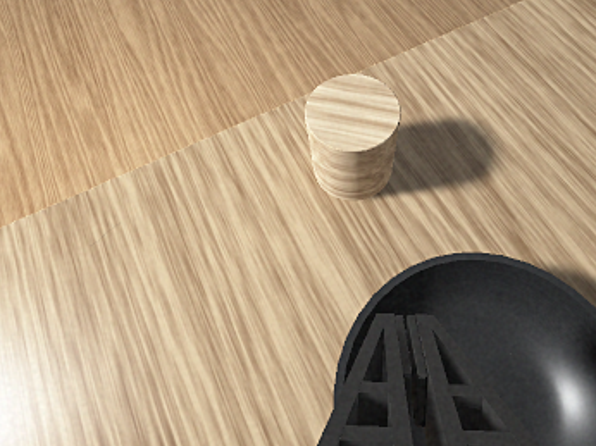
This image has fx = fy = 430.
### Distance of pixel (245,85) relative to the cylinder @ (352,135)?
1.157 m

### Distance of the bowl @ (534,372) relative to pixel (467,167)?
0.097 m

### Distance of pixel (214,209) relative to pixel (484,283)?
0.128 m

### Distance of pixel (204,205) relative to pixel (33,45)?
1.522 m

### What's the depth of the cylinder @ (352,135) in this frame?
0.166 m

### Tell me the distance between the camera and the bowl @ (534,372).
0.162 m

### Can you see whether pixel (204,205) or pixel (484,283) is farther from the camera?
pixel (204,205)

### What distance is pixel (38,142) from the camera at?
1.246 m

